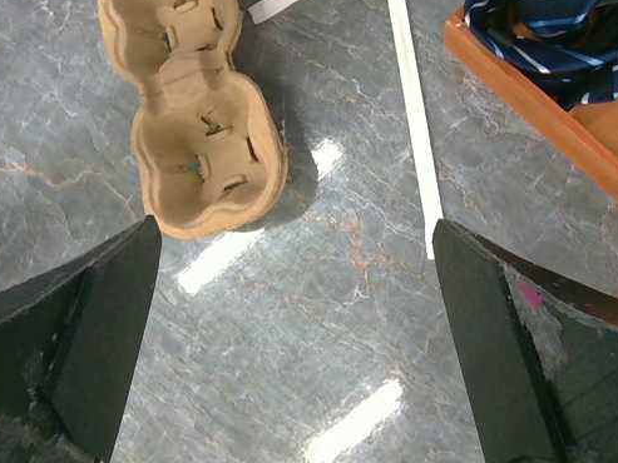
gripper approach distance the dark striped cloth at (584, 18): 0.14m.
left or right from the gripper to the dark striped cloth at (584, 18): Right.
